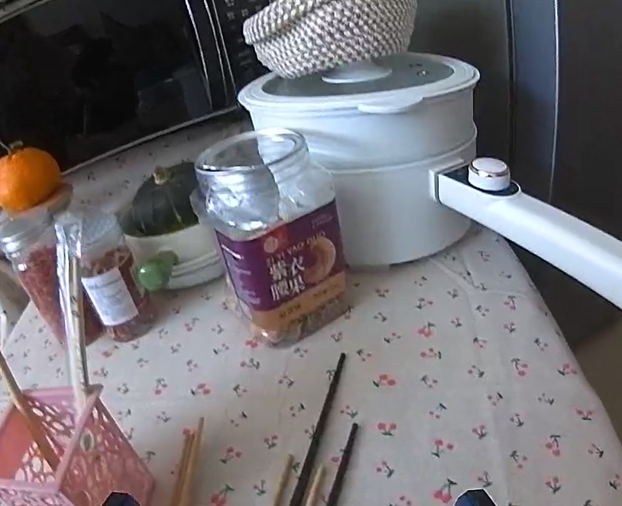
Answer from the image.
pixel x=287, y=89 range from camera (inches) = 17.1
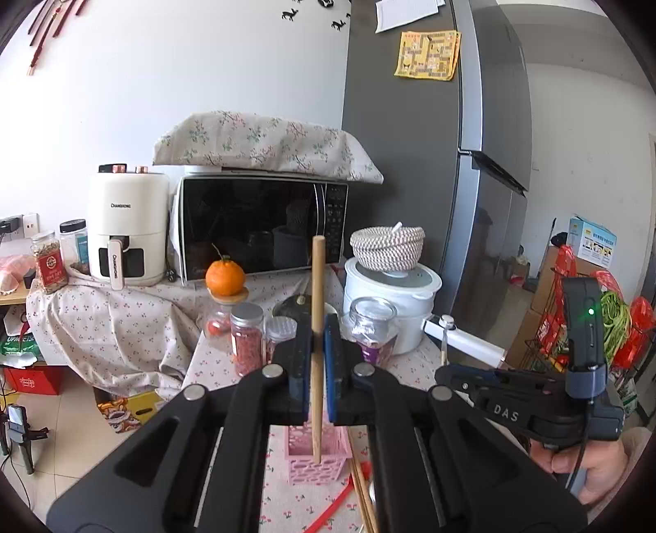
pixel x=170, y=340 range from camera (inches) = 20.8
